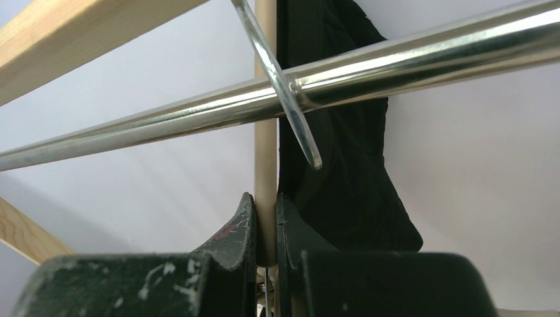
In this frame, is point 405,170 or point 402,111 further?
point 405,170

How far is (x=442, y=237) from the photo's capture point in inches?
14.91

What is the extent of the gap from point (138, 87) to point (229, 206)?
0.217 m

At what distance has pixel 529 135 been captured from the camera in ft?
0.893

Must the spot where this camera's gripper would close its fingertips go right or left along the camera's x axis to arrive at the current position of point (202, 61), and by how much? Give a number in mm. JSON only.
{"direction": "left", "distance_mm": 82}

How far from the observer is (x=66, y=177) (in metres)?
0.519

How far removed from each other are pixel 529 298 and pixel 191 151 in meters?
0.528

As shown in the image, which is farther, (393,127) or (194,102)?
(393,127)

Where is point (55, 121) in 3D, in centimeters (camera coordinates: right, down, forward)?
(-33.8, -5.9, 42.5)

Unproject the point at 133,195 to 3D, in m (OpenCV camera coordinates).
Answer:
(-0.260, 0.061, 0.504)

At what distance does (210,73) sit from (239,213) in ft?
0.809

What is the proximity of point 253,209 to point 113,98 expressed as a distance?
34.6cm

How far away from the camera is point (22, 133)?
0.462m

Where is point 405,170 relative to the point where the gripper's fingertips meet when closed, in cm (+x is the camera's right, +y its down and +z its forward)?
(15.0, -0.9, 18.2)

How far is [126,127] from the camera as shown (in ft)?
0.298

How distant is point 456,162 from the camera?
0.308 metres

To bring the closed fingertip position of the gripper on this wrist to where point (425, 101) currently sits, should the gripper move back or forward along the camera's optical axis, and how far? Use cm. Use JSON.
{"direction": "forward", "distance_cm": 12.9}

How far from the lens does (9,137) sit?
47.5 cm

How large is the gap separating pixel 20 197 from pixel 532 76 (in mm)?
868

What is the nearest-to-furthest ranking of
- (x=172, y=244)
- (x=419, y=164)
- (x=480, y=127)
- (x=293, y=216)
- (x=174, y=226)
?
1. (x=293, y=216)
2. (x=480, y=127)
3. (x=419, y=164)
4. (x=174, y=226)
5. (x=172, y=244)

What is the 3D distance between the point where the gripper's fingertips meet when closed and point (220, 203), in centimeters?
32.6

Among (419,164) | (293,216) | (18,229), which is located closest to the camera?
(293,216)

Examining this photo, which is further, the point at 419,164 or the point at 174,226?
the point at 174,226

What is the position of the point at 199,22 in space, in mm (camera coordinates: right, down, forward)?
(-82, -141, 290)

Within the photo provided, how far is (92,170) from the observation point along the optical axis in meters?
0.486

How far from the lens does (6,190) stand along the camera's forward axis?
0.598 metres

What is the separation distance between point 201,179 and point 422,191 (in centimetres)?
30.4
